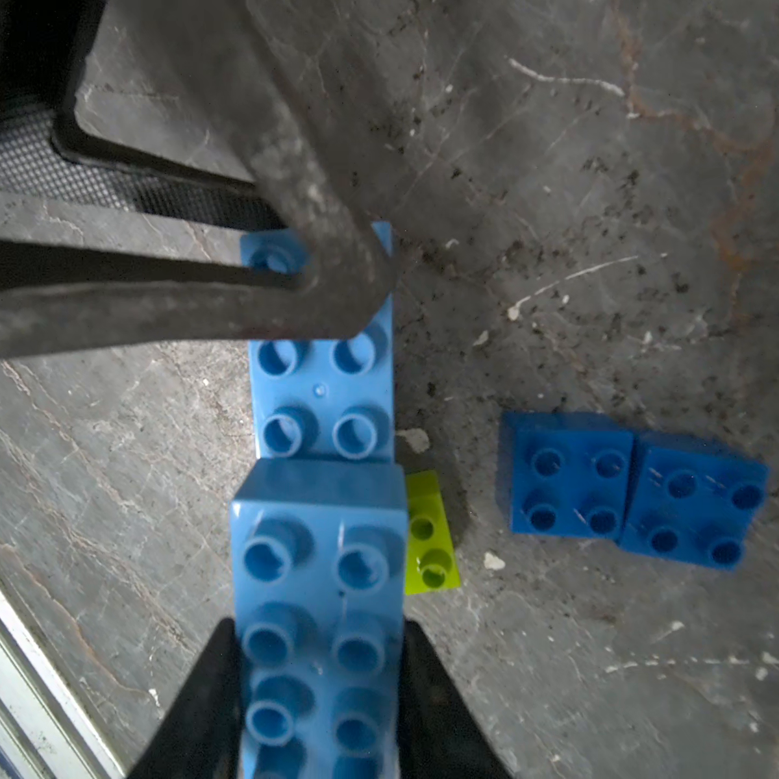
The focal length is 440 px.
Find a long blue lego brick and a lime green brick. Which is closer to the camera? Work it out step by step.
Long blue lego brick: pixel (320, 515), depth ≈ 7.8 cm
Lime green brick: pixel (433, 574), depth ≈ 14.2 cm
Depths: 7.8 < 14.2
Answer: long blue lego brick
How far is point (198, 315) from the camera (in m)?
0.07
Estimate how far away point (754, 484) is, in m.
0.12
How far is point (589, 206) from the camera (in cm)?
13.0
